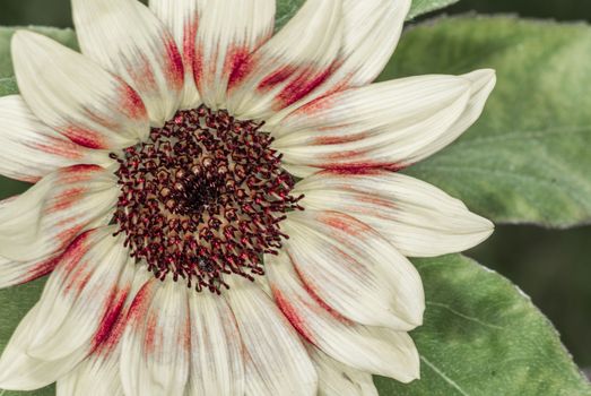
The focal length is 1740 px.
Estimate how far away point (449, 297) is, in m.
0.420
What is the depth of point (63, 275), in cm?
36.8
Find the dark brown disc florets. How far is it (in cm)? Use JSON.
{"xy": [202, 199], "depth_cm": 40.9}
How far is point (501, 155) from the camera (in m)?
0.463
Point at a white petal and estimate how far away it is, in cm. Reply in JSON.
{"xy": [374, 123], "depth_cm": 37.2}
